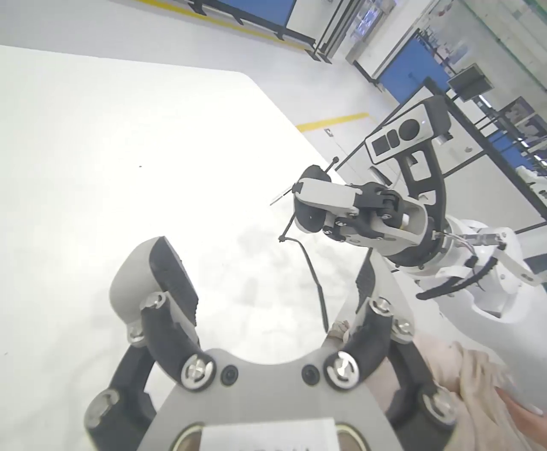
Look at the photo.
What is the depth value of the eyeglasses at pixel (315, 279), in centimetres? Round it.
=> The eyeglasses at pixel (315, 279) sits about 32 cm away.
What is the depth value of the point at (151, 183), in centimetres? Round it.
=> The point at (151, 183) sits about 26 cm away.
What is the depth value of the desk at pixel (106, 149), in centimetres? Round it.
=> The desk at pixel (106, 149) sits about 25 cm away.
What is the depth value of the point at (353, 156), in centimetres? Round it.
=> The point at (353, 156) sits about 95 cm away.
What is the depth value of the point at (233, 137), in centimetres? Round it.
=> The point at (233, 137) sits about 38 cm away.
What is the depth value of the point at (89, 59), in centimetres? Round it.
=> The point at (89, 59) sits about 30 cm away.
